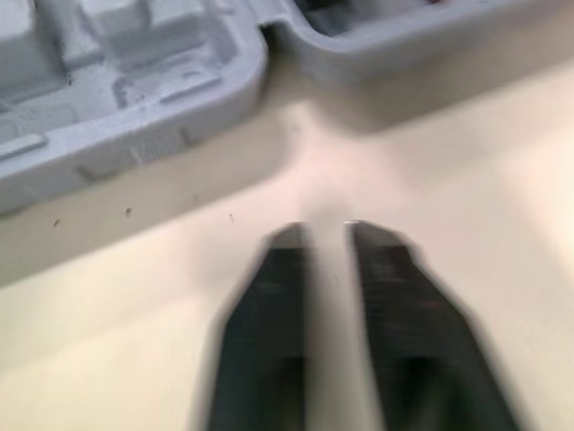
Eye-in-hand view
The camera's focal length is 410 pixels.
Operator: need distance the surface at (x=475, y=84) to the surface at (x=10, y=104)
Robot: Approx. 14 centimetres.
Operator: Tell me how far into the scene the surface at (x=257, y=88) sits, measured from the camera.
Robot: Approx. 11 centimetres.
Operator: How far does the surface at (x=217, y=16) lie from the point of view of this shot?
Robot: Approx. 11 centimetres.
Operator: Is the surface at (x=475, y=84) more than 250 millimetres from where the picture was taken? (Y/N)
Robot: N.
